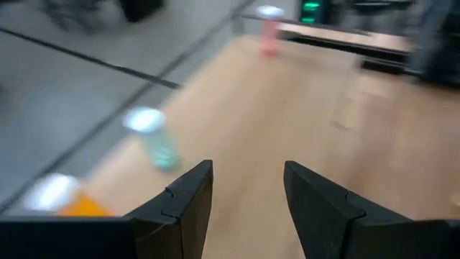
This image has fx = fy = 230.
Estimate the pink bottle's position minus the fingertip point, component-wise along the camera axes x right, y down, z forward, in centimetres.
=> (4.2, -17.8, 20.2)
